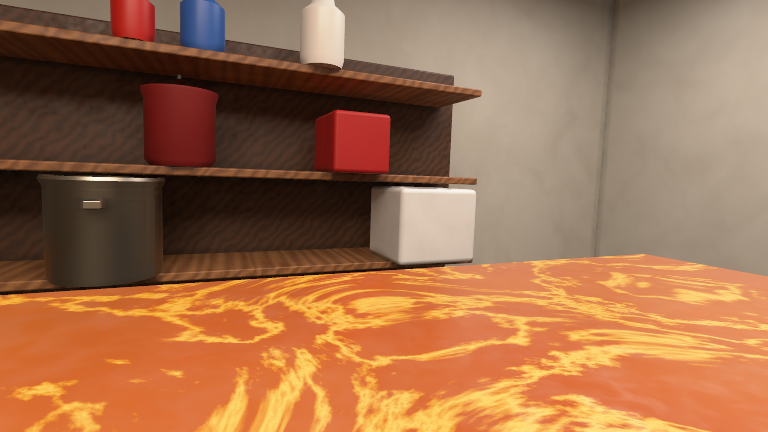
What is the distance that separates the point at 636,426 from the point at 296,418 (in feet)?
0.81

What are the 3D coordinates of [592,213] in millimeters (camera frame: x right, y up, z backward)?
(1646, 20, -3289)

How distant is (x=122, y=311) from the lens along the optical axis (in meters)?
0.51

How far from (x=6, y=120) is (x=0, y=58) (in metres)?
0.20

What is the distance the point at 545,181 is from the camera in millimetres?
3058

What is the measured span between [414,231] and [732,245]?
7.019 feet

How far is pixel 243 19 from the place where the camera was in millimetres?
2125

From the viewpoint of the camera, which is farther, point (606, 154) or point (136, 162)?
point (606, 154)

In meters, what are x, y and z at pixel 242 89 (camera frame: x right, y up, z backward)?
(-0.583, 0.521, -1.718)

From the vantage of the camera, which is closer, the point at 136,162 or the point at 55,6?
the point at 136,162

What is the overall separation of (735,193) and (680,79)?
0.82 meters

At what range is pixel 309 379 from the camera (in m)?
0.35

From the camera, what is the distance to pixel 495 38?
2.76 m

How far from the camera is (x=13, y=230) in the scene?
1458mm

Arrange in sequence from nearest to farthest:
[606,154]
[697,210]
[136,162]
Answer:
[136,162], [697,210], [606,154]

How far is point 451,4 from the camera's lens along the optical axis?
260.3 cm

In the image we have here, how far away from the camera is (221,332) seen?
1.485 ft

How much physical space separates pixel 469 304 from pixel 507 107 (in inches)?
99.73

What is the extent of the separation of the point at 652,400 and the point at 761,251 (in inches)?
109.13

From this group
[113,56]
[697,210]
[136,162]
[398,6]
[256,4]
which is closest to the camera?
[113,56]

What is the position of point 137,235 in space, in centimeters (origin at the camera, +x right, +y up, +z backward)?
(-73.2, -5.8, -123.7)

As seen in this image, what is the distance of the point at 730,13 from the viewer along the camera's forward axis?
2.48 m

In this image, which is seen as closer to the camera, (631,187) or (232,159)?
(232,159)
